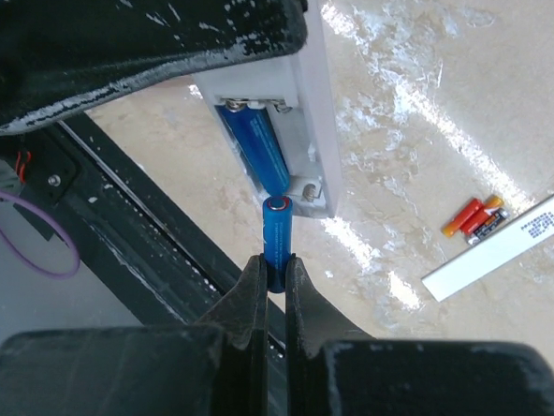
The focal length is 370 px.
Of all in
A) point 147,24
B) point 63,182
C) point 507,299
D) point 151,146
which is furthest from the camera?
point 63,182

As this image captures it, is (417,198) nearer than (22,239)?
Yes

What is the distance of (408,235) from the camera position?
0.358m

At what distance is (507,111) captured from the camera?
1.032 feet

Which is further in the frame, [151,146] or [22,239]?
[22,239]

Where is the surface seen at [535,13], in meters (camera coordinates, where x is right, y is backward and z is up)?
(0.209, -0.296, 0.156)

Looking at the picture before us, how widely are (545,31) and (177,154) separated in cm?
35.5

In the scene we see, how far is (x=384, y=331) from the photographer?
386mm

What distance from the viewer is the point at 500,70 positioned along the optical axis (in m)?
0.310

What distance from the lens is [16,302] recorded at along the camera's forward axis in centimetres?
50.9

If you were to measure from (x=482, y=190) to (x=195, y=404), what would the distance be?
36.1 cm

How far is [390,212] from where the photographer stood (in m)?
0.359

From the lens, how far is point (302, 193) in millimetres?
129

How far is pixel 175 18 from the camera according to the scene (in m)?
0.067

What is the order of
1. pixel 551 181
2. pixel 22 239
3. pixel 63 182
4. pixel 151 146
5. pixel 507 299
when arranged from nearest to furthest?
1. pixel 551 181
2. pixel 507 299
3. pixel 151 146
4. pixel 63 182
5. pixel 22 239

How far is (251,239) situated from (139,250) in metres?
0.142

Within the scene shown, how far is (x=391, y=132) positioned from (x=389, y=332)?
20.6 cm

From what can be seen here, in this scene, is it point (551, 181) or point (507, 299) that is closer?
point (551, 181)

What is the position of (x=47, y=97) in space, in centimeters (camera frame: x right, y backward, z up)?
(-5.3, -8.6, 2.5)

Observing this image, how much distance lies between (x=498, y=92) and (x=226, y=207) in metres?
0.279

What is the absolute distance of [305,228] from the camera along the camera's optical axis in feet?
1.265

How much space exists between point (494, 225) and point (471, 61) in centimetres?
14.5

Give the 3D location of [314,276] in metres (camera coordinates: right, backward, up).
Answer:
(0.041, -0.394, -0.074)
